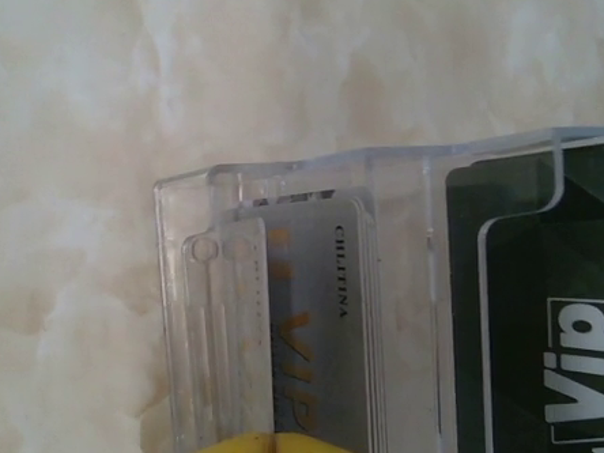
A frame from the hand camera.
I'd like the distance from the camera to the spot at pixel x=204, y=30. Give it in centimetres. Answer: 14.4 centimetres.
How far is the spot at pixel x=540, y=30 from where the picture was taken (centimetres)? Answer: 20.0 centimetres.
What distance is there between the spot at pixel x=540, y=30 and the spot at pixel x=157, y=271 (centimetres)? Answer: 16.1 centimetres.
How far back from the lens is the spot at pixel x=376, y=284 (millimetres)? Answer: 100 millimetres.
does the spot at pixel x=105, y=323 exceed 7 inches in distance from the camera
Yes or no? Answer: No.
